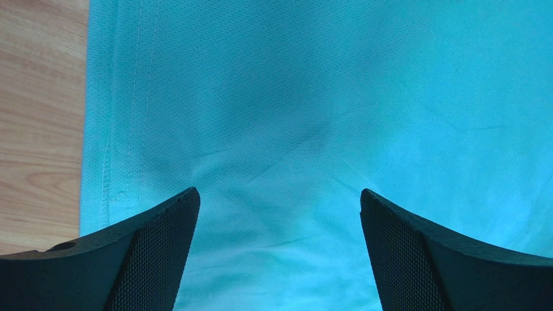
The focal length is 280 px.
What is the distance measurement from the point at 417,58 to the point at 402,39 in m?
0.02

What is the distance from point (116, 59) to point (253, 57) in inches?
2.37

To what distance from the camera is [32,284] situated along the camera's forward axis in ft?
0.17

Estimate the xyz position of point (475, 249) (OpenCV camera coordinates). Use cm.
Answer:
(5.0, 2.4, 7.1)

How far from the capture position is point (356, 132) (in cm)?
17.6

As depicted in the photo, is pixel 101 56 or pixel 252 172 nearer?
pixel 101 56

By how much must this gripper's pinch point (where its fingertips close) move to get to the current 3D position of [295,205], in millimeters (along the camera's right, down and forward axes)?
(12, 15, 50)

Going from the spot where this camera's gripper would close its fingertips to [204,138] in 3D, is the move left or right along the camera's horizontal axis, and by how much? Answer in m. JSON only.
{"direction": "left", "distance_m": 0.040}

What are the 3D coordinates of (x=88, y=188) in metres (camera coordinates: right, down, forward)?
(-0.104, 0.016, 0.151)

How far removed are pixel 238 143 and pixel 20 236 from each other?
0.13 m

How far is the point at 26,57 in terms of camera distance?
11.3 centimetres

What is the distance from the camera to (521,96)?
196mm

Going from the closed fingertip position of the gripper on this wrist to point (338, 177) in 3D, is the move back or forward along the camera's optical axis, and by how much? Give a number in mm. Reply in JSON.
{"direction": "forward", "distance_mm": 45}

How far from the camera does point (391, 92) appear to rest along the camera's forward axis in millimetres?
166

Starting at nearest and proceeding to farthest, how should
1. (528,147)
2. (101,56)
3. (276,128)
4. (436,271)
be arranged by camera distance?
1. (436,271)
2. (101,56)
3. (276,128)
4. (528,147)

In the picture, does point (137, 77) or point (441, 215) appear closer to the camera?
point (137, 77)

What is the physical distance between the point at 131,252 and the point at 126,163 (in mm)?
81

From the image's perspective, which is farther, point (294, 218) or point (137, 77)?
point (294, 218)

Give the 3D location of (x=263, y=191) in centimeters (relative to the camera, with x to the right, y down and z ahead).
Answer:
(-1.1, 2.2, 18.4)

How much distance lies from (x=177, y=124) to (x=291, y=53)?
0.07 meters

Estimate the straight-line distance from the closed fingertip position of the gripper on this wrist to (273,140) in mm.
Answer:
33

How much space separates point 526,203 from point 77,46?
0.38 meters

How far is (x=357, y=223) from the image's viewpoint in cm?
22.7

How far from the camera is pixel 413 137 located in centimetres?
19.1

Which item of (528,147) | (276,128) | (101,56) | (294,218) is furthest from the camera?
(528,147)

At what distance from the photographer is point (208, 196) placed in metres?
0.17

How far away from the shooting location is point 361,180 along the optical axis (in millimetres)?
202
